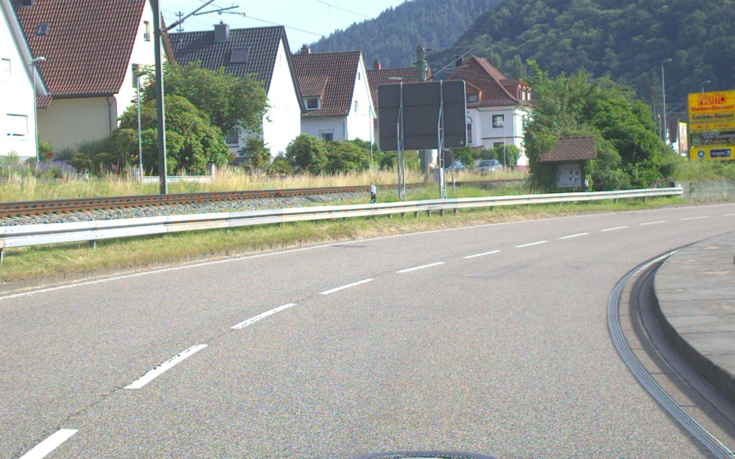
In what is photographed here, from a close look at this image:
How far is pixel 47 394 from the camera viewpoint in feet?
41.3

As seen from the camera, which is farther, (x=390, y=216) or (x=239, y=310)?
(x=390, y=216)

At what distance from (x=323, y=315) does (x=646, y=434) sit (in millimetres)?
9512

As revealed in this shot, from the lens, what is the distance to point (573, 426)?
448 inches

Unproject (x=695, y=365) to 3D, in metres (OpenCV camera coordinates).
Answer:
(2.87, 1.19, 15.56)

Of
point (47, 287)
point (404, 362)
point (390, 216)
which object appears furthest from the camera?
point (390, 216)

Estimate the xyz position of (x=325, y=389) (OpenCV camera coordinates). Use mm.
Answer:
(-311, 1193, 13237)

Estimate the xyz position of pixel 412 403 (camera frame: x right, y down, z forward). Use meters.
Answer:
(0.31, 1.21, 12.44)

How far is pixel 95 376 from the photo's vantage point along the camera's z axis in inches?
540

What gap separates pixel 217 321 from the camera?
1925 cm

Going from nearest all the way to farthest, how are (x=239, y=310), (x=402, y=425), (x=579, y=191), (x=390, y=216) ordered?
(x=402, y=425) → (x=239, y=310) → (x=390, y=216) → (x=579, y=191)

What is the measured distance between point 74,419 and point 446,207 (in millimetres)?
42651

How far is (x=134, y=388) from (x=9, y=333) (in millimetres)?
4409

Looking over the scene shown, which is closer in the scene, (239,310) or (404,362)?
(404,362)

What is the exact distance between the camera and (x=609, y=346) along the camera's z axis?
1728 centimetres

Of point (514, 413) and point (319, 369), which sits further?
point (319, 369)

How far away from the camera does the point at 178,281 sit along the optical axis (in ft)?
85.7

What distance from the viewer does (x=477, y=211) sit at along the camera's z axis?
186 ft

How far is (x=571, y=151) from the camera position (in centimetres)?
7183

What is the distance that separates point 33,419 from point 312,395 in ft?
7.74

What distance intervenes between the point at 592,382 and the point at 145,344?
14.6 ft

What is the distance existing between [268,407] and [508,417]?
165 centimetres

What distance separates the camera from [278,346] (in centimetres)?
1648
